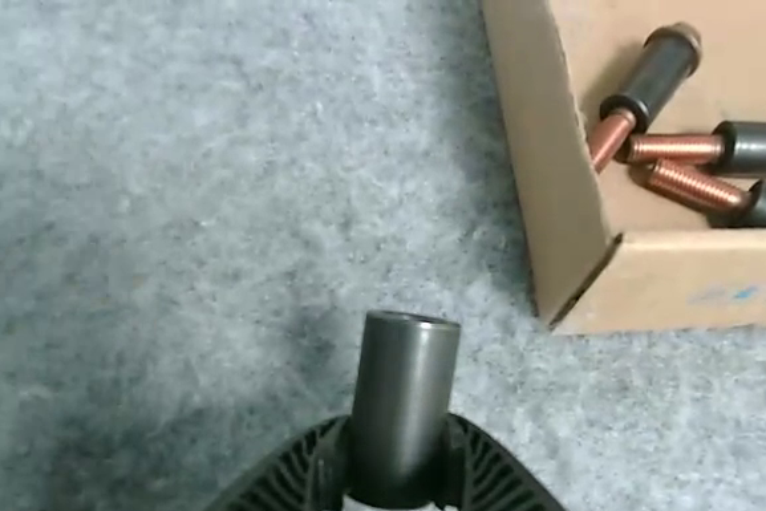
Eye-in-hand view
Q: With the gripper opened to 4.4 cm, will the bare sleeve at (402, 400) fit between the fingers? Write 1 for yes and 0 for no.
A: 1
Q: Which one's nearer, the box at (555, 174) or the bare sleeve at (402, 400)?
A: the bare sleeve
Q: How long is the bare sleeve at (402, 400) in actual size? Use cm. Round it.
A: about 4 cm
